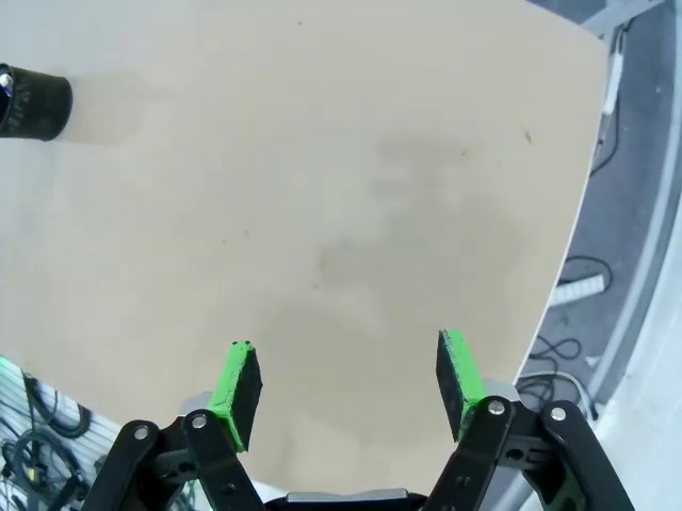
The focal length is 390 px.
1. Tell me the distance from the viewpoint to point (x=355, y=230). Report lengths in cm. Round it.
34cm
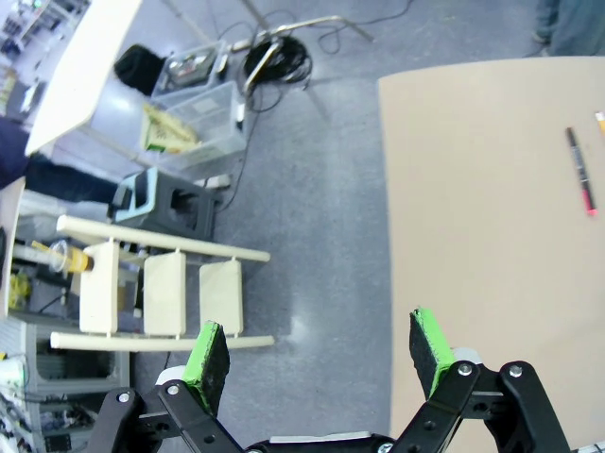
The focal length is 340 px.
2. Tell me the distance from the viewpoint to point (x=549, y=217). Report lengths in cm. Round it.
37cm
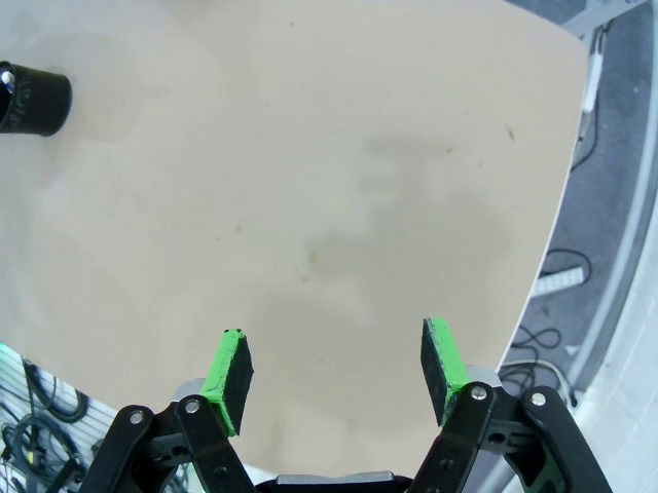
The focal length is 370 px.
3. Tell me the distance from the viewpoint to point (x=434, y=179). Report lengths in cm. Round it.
33cm
